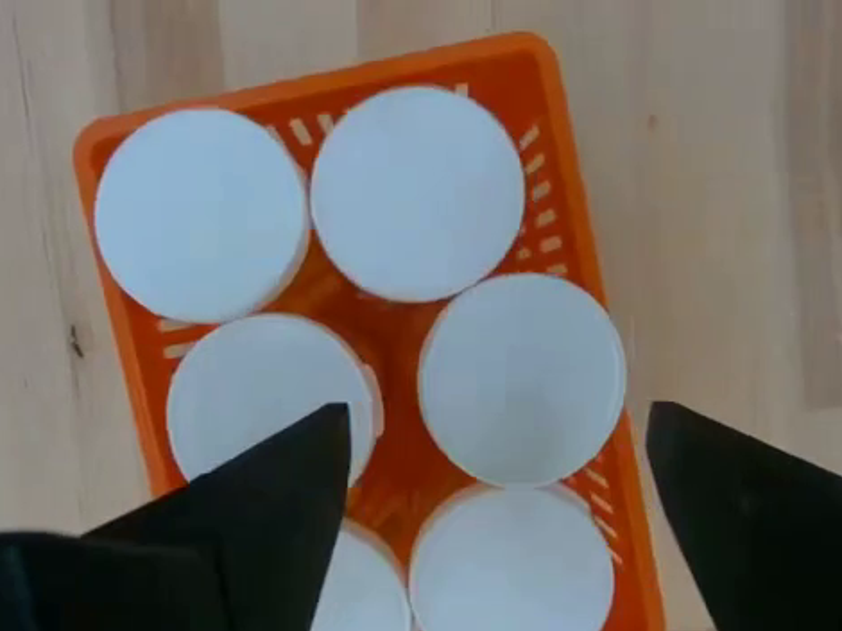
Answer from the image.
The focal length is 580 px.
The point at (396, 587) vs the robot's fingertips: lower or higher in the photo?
lower

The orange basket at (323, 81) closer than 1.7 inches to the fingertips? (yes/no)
no

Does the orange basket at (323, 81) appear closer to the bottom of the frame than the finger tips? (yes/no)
no

